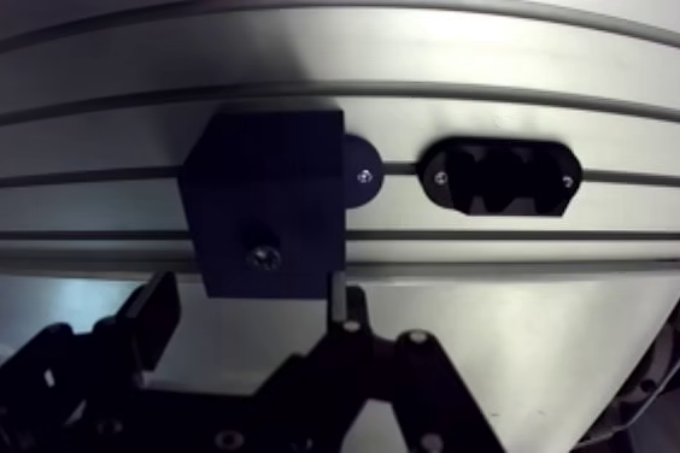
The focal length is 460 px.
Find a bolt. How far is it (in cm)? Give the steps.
Position in the image: (265, 256)
Opposite edges: (247, 258), (280, 258)
Apparent span = 280 - 247 = 33 px
Actual span ≈ 1.5 cm
Depth = focal length × actual span / apparent span = 460 × 1.5 / 33 = 20.9 cm
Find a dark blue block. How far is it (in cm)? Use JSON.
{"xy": [259, 180], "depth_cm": 19.6}
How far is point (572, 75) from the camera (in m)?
0.223
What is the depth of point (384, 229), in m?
0.303
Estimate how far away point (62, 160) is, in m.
0.266
